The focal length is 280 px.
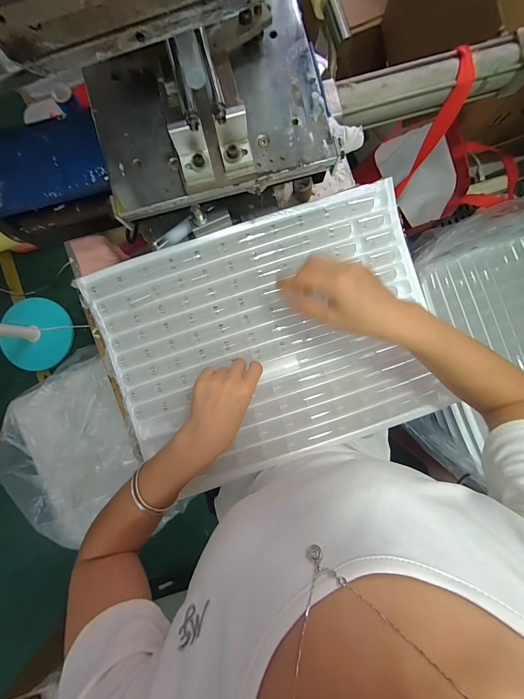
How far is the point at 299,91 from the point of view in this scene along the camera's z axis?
304mm

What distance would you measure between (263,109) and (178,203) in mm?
139

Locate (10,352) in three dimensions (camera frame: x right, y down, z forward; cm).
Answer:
(-95.2, 1.2, 104.2)

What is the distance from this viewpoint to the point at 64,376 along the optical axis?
2.334 ft

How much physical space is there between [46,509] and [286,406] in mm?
699

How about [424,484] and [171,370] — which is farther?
[171,370]

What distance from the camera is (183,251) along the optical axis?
38.4 centimetres

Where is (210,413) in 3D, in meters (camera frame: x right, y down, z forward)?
(-0.058, 0.072, 0.309)

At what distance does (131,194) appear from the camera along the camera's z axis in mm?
306

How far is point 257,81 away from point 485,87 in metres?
0.32

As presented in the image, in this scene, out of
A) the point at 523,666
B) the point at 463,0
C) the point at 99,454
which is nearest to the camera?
the point at 523,666

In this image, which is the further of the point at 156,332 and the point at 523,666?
the point at 156,332

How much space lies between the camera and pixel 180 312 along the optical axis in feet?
1.30

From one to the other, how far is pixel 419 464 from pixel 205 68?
0.91 meters

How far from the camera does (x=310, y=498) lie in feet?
0.71

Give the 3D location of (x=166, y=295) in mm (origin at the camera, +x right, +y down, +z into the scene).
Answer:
(-135, -76, 393)

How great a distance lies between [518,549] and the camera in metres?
0.16

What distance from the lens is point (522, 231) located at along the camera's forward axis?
1.924 ft

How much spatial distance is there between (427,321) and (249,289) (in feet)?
0.75

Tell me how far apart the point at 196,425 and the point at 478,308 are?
614 mm

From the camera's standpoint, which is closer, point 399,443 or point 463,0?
point 463,0

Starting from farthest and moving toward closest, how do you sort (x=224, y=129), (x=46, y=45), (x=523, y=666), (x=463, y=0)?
(x=463, y=0)
(x=224, y=129)
(x=46, y=45)
(x=523, y=666)

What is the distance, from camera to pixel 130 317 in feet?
1.29
